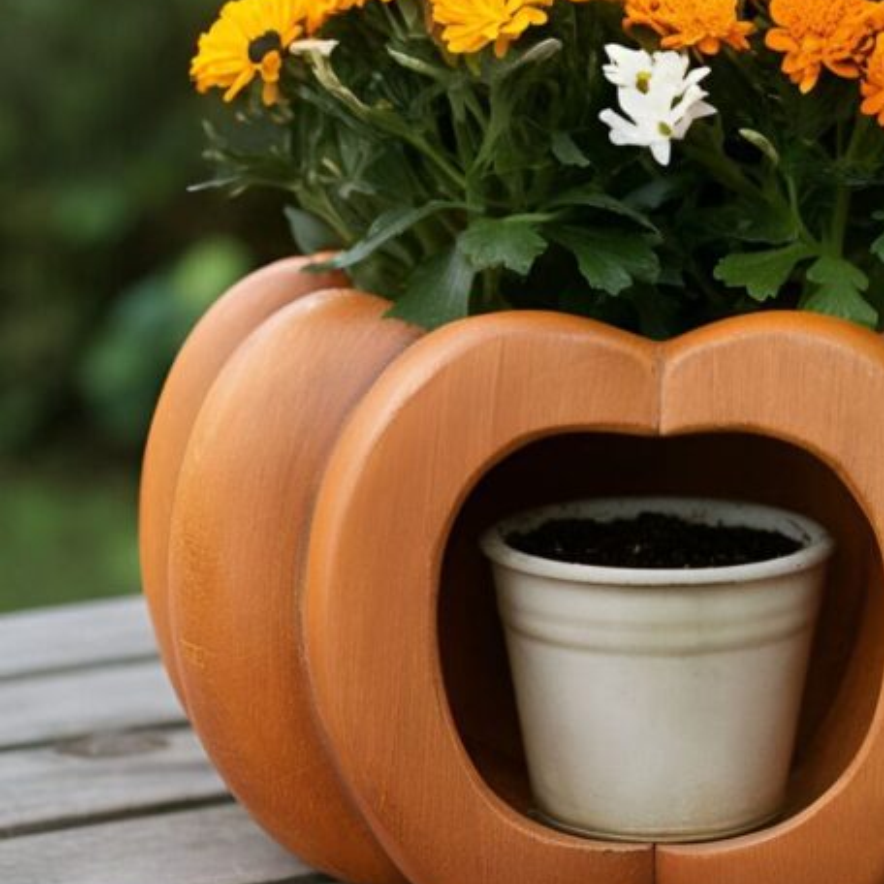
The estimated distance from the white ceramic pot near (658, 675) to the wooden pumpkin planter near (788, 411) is 3 in.
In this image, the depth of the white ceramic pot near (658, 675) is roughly 40 in.
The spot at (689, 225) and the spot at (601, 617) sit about 5 in from each other.
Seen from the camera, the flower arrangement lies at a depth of 40 in.
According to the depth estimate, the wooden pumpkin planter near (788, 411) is 40 in from the camera.
